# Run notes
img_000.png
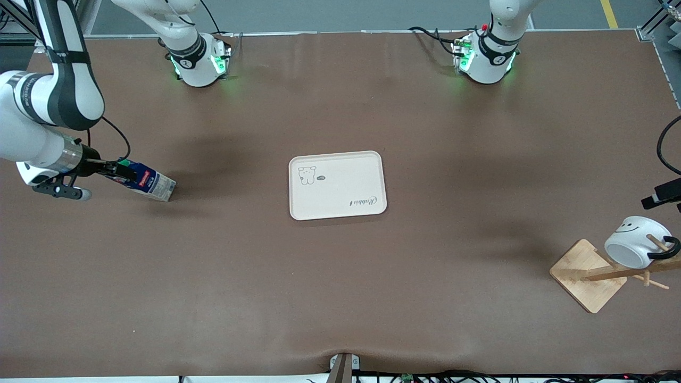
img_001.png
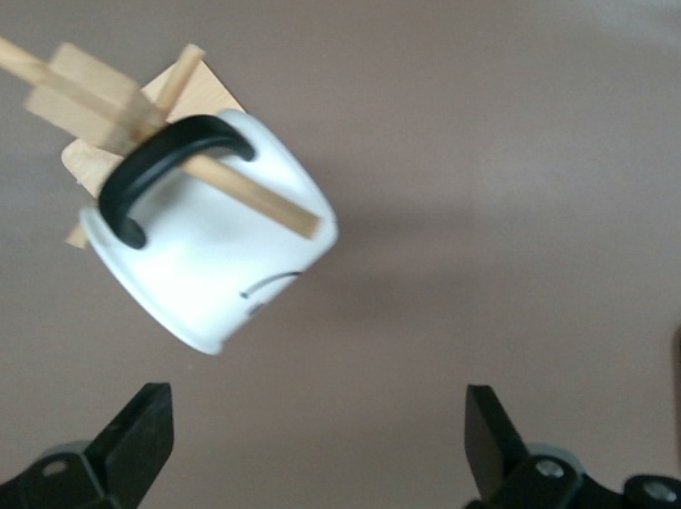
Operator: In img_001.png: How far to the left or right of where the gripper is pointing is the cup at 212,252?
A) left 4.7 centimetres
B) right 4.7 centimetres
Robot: A
